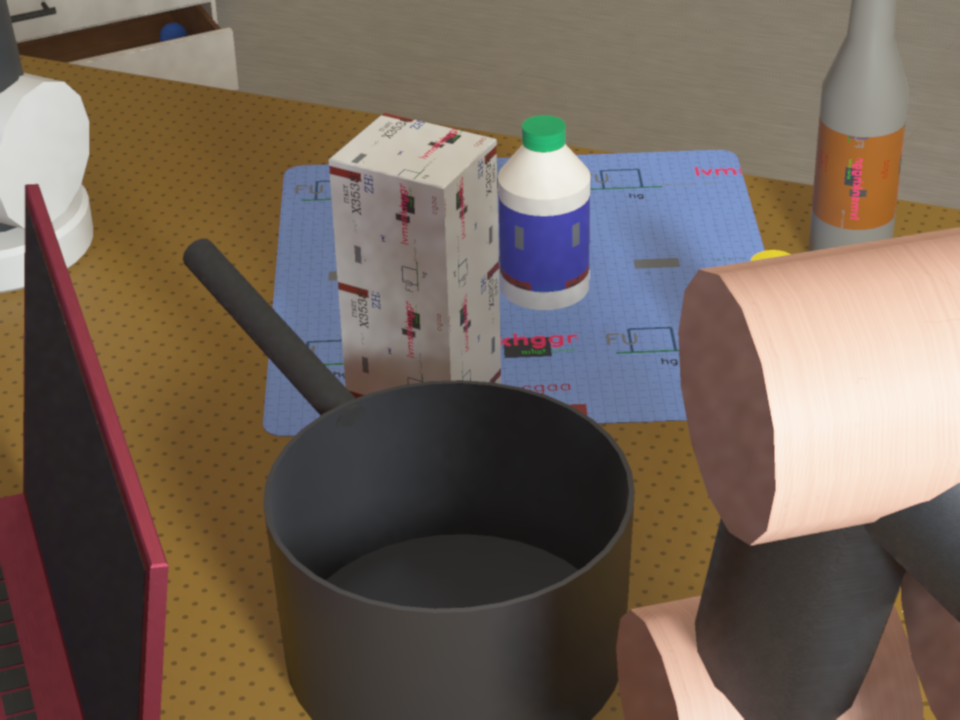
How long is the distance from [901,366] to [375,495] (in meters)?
0.556

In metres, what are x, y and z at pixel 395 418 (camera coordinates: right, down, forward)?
(-0.049, 0.034, 1.180)

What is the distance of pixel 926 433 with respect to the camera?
0.696 meters

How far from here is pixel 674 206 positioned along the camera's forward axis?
1554 millimetres

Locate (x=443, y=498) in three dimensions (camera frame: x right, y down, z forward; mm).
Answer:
(-22, 83, 1219)

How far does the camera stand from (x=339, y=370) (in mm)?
1385

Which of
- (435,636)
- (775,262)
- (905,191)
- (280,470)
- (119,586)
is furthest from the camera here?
(905,191)

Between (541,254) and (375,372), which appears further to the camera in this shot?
(541,254)

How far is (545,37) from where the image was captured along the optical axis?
11.384 feet

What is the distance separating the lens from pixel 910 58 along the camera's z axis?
11.071ft

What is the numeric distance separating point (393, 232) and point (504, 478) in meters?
0.162

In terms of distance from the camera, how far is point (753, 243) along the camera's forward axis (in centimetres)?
150.8

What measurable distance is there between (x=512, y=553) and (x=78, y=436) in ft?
0.985

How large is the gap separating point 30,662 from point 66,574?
0.064 metres

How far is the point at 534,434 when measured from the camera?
3.862ft

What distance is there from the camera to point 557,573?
1203mm

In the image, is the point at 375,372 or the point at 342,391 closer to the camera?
the point at 342,391
